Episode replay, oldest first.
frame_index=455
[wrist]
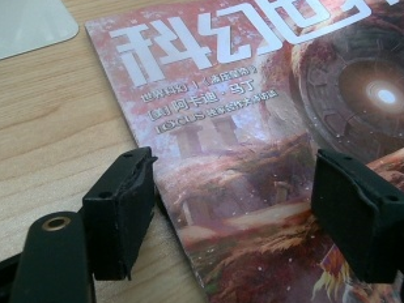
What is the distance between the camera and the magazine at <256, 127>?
Approx. 127 mm

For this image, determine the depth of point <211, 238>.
Approx. 102 mm

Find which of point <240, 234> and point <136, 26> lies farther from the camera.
Point <136, 26>

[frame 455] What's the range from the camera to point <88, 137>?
Approx. 120 mm

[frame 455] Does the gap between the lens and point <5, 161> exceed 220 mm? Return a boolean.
False

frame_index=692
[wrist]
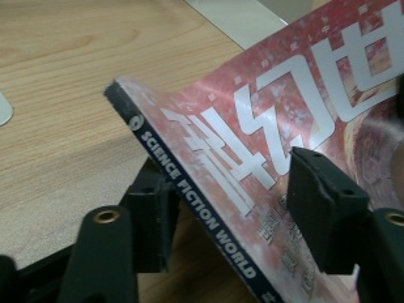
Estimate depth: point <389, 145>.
Approx. 134 mm

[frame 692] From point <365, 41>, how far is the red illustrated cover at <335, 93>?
Approx. 25 mm

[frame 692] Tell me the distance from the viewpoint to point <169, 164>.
Approx. 69 mm

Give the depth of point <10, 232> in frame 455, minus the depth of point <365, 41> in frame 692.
-25 mm

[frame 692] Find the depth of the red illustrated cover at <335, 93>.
Approx. 131 mm

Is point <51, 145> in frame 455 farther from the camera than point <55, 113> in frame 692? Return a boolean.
False

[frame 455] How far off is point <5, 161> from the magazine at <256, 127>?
Approx. 103 mm

